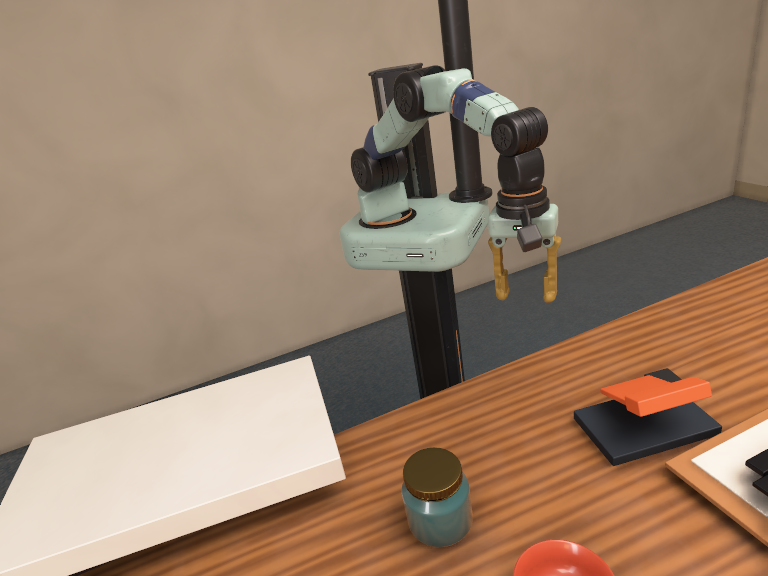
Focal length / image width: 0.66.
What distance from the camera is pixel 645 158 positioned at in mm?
2945

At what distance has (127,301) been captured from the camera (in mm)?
2153

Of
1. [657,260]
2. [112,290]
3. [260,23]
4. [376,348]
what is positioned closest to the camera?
[260,23]

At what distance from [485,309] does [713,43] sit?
77.51 inches

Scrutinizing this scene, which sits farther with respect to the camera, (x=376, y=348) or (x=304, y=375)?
(x=376, y=348)

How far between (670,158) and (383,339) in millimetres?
2039

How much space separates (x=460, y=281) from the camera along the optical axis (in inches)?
109.03

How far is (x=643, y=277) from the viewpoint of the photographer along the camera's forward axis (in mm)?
2611

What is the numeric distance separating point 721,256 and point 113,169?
289.5 cm

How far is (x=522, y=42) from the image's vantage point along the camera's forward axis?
239.5 centimetres

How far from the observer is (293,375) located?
2.763 feet

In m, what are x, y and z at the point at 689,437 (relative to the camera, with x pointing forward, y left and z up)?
(0.681, -0.406, -0.199)

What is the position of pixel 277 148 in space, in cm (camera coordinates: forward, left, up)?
(215.4, 44.8, 58.7)

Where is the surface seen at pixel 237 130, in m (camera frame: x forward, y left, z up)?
(2.070, 0.592, 0.636)

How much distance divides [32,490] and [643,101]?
3.10m

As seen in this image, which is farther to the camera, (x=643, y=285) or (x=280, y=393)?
(x=643, y=285)

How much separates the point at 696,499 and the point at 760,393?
24.0 centimetres

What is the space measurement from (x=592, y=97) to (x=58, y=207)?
251.4cm

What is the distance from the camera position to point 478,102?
657 mm

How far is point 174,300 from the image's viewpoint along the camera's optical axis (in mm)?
2226

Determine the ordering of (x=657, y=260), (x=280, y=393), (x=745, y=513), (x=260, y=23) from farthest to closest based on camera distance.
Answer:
(x=657, y=260) → (x=260, y=23) → (x=280, y=393) → (x=745, y=513)

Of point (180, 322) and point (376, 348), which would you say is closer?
point (180, 322)

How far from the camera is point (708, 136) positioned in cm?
306.9
